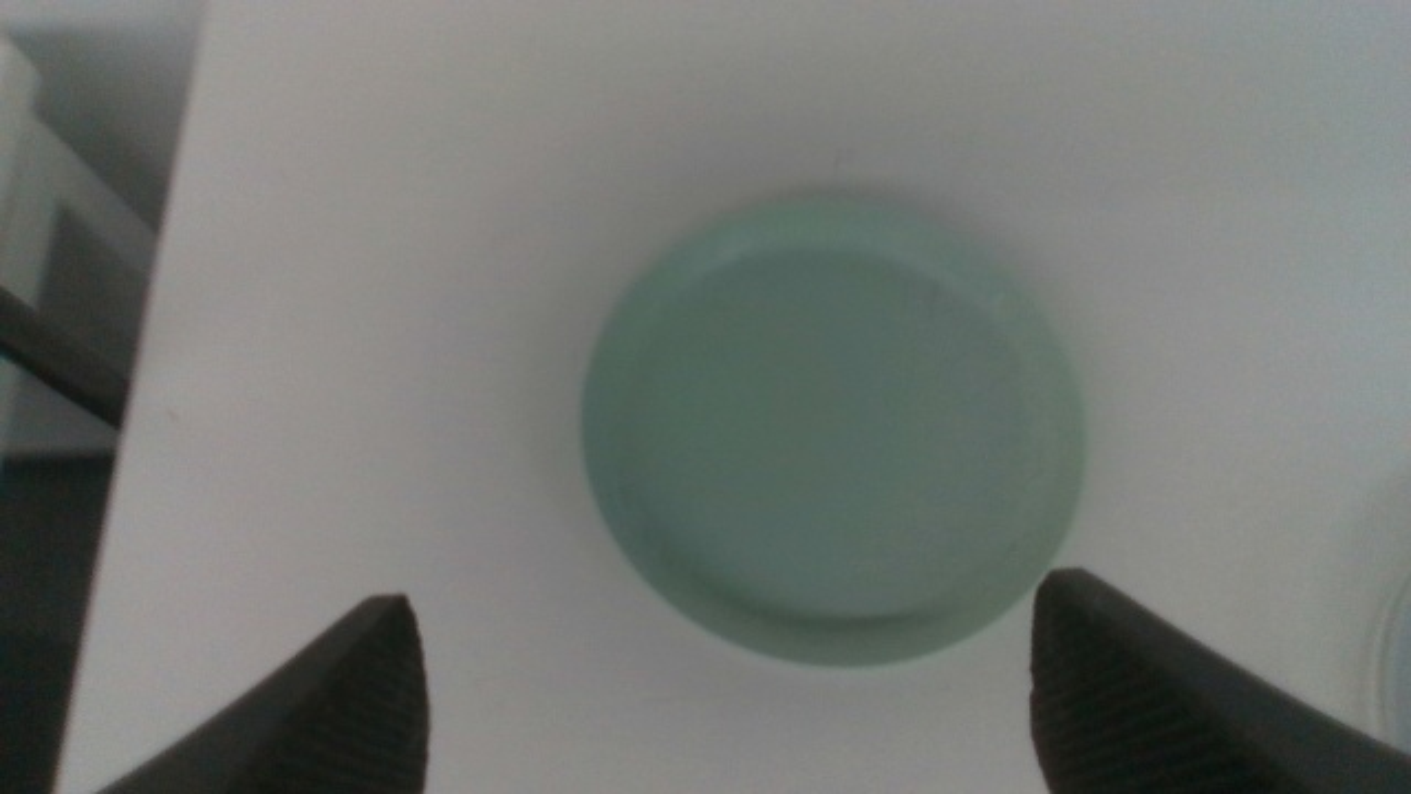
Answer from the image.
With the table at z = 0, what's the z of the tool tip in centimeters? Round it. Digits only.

24

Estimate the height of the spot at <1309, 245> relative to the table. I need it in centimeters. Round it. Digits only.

0

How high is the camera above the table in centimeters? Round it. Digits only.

36

